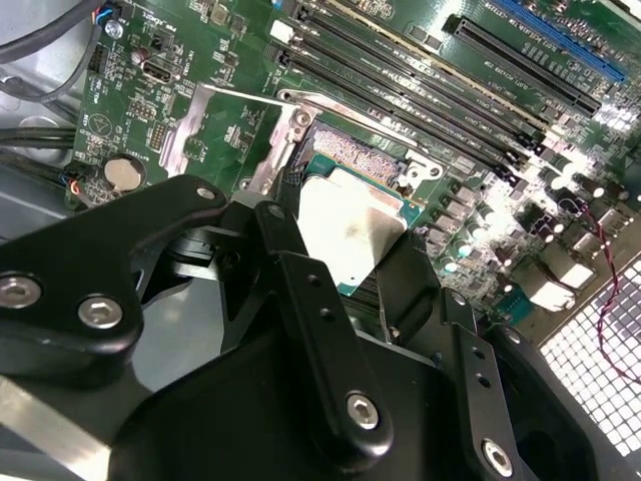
The surface at <285, 225> closer than the surface at <46, 381>? (yes/no)
No

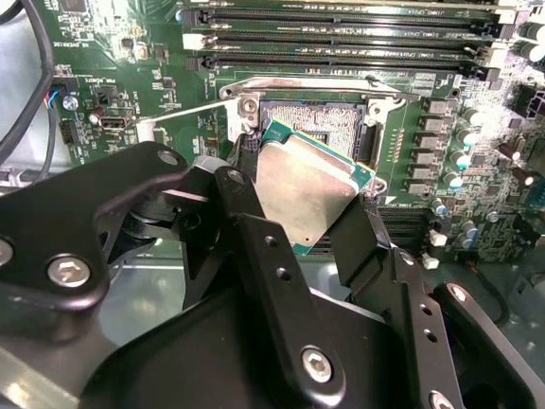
The surface at <486, 59> closer than the surface at <463, 331>? (yes/no)
No

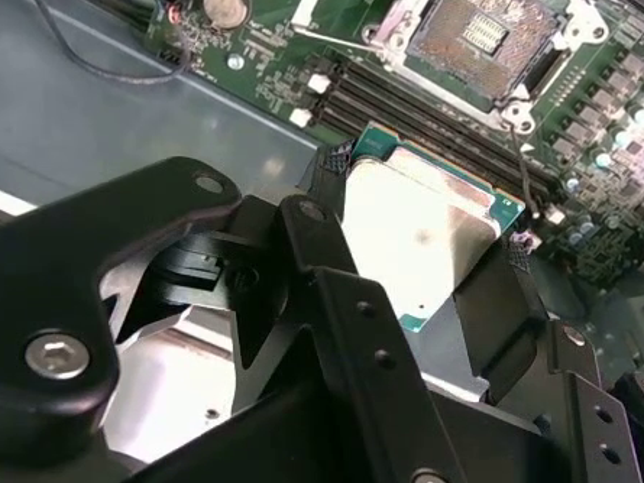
The surface at <313, 237> closer than the surface at <86, 355>? (yes/no)
No

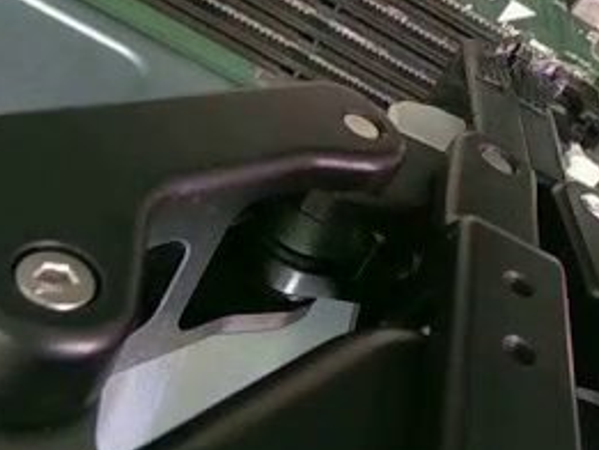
The surface at <24, 331> closer than the surface at <232, 276>? (yes/no)
Yes

